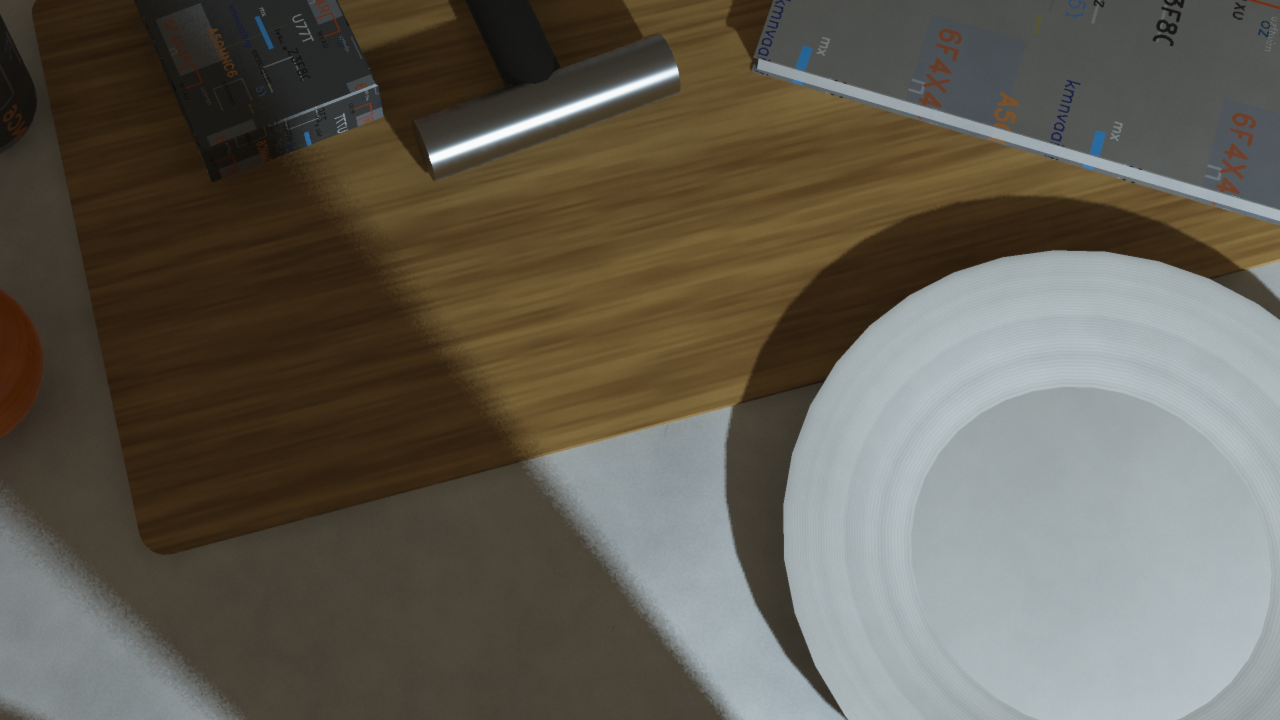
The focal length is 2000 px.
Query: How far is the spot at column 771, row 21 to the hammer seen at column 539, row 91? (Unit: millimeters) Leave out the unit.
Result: 108
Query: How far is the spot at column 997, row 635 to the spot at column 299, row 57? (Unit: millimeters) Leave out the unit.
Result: 364
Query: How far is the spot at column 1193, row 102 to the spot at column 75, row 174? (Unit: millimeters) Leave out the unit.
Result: 469
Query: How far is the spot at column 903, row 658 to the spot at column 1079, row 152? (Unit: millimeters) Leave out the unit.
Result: 233
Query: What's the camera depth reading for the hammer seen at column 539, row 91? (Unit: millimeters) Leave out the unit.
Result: 819
